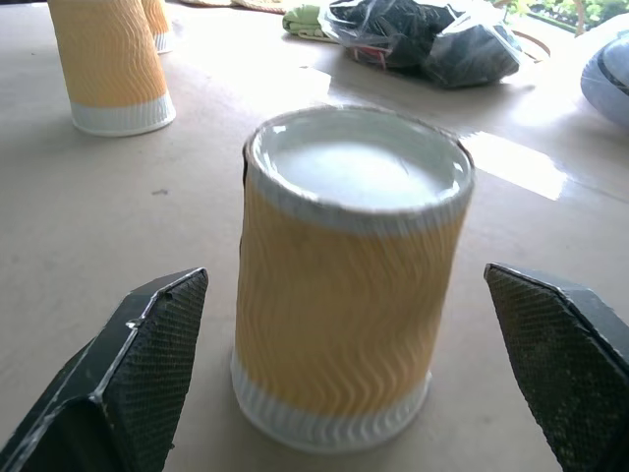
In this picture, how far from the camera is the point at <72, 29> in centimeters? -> 23.5
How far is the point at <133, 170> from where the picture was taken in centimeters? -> 23.2
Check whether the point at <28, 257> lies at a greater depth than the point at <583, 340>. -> Yes.
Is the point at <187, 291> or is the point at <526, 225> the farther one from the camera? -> point at <526, 225>
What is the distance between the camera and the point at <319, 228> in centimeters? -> 8.4
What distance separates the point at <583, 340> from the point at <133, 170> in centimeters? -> 23.3
